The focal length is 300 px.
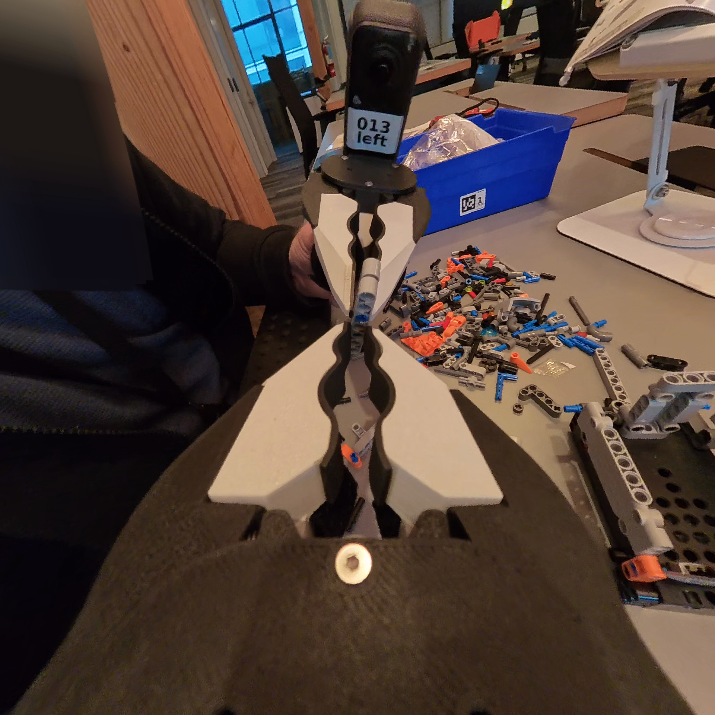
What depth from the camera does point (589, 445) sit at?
0.575 feet

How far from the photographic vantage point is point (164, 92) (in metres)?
0.561

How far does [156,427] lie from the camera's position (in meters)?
0.252

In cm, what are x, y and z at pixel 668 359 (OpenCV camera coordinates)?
(24.5, 0.2, 23.7)

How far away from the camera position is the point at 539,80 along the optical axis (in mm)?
2199

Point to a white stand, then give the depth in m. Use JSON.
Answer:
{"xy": [657, 162], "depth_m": 0.357}

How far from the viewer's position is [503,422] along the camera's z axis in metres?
0.241

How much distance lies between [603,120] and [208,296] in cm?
93.2

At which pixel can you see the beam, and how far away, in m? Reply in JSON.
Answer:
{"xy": [361, 309], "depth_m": 0.132}

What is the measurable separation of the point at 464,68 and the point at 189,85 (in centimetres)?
154.9

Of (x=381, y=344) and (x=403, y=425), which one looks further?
(x=381, y=344)

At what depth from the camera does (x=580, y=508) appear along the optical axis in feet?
0.620

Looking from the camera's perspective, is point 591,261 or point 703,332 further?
point 591,261

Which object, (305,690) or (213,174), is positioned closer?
(305,690)

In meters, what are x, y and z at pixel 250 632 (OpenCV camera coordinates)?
(-0.015, 0.039, 0.042)

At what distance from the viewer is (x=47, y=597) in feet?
0.592

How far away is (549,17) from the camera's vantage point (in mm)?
1882

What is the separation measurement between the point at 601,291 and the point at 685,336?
82mm

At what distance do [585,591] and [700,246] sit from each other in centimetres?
44.8
